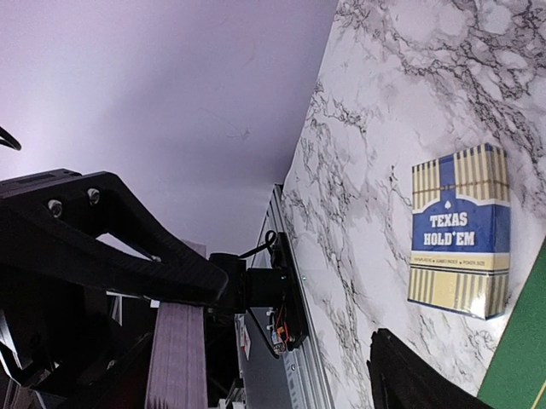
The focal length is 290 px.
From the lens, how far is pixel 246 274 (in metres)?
0.43

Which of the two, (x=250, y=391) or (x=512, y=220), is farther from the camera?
(x=250, y=391)

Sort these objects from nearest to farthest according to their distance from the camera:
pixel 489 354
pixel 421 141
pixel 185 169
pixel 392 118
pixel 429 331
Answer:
pixel 489 354, pixel 429 331, pixel 421 141, pixel 392 118, pixel 185 169

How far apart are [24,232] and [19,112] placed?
569 mm

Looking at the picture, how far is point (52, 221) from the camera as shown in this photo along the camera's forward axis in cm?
7.4

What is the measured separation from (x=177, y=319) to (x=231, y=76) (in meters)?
0.44

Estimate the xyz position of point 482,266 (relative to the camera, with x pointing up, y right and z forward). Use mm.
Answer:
(-32, 108, 117)

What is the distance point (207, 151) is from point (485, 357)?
20.23 inches

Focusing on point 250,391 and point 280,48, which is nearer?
point 280,48

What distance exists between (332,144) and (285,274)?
8.29 inches

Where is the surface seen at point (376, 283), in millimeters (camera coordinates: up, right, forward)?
(-70, 96, 236)

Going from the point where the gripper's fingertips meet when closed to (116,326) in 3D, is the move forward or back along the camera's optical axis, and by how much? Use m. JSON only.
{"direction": "forward", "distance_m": 0.051}

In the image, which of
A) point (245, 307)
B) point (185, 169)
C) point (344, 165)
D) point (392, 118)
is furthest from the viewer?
point (185, 169)

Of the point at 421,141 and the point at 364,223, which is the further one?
the point at 364,223

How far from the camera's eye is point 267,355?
0.52m

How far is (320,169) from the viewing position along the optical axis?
0.38 metres

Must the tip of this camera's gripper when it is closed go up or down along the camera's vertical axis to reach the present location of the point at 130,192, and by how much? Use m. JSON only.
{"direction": "up", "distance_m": 0.056}

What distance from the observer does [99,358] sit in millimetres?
119

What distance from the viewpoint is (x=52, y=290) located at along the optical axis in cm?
10.0

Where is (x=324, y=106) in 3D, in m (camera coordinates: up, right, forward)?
(0.130, 0.080, 0.383)

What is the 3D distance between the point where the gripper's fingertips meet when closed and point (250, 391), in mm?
676

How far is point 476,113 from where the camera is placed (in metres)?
0.14

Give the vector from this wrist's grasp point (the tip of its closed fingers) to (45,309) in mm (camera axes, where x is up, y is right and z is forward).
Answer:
(6, -96, 2)

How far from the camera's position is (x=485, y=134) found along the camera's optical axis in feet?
0.45

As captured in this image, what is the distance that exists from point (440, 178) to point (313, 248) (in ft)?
0.79

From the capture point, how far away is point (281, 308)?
43.9 centimetres

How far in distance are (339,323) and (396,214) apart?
5.37 inches
